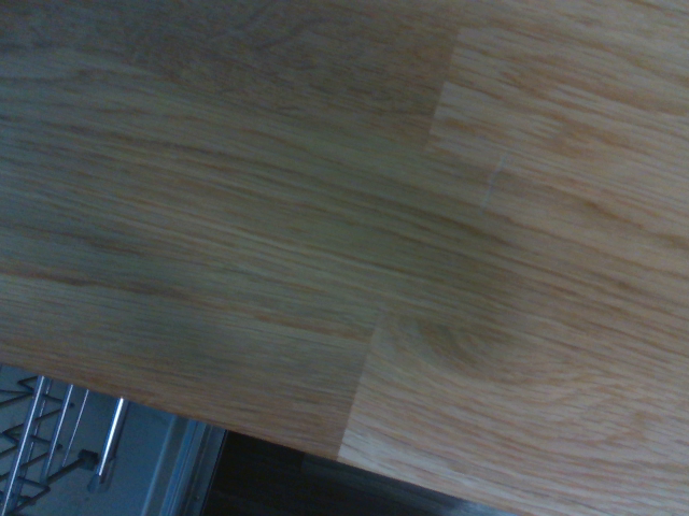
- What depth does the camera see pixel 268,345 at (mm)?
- 189 millimetres
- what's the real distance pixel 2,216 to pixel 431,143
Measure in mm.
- 123 millimetres
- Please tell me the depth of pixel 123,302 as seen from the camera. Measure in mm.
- 188 millimetres
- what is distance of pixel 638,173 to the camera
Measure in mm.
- 187 millimetres
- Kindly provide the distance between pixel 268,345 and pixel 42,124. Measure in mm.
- 89 millimetres
